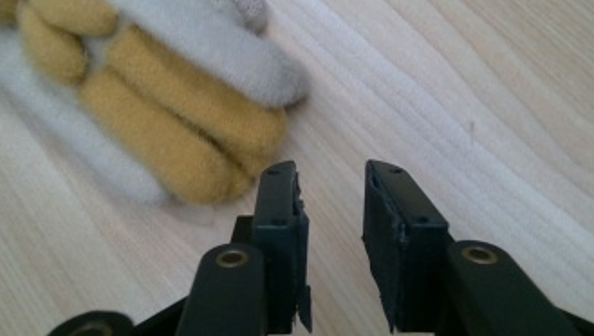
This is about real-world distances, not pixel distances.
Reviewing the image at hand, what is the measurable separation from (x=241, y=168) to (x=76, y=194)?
2.64 inches

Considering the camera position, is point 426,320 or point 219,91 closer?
point 426,320

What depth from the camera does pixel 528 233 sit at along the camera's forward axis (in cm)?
14.6

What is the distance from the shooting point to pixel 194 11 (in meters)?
0.141

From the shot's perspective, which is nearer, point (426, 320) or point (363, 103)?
point (426, 320)

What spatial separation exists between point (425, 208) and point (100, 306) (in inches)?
4.98

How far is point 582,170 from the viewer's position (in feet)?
0.494

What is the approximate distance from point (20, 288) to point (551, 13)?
24.1 centimetres

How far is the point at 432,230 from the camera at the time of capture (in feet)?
0.235

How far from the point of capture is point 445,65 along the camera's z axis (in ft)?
0.531

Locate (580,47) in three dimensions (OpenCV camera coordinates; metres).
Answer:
(0.118, -0.050, 0.162)

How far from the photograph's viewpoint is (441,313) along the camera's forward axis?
7.4 centimetres

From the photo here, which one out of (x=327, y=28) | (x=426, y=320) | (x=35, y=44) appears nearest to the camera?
(x=426, y=320)

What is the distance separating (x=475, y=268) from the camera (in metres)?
0.065

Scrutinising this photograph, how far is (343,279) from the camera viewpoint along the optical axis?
0.144m

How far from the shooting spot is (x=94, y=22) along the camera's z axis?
5.31 inches

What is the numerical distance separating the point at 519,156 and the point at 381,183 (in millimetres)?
93

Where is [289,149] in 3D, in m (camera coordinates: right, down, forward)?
(-0.003, -0.008, 0.156)

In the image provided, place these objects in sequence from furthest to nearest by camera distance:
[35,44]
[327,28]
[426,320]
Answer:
[327,28] > [35,44] > [426,320]

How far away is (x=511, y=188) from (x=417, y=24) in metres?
0.078

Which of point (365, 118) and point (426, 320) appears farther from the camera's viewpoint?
point (365, 118)

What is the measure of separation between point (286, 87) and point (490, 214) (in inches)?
3.55

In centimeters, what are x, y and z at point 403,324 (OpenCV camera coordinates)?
(2.1, 3.0, 7.6)
